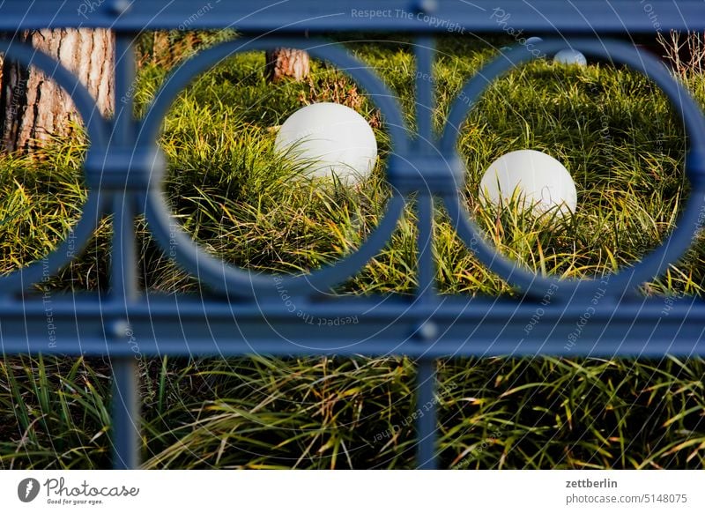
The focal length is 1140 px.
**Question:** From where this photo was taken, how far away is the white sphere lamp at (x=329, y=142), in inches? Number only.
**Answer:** 172.3

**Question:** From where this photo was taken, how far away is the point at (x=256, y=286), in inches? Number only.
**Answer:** 103.6

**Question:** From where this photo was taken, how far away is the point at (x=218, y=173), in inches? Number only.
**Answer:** 162.6

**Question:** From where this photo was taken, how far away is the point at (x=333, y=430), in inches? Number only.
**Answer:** 116.1

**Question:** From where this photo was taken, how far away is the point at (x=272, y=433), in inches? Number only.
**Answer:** 117.3

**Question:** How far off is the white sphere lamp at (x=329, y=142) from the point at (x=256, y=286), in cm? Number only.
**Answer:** 182.3

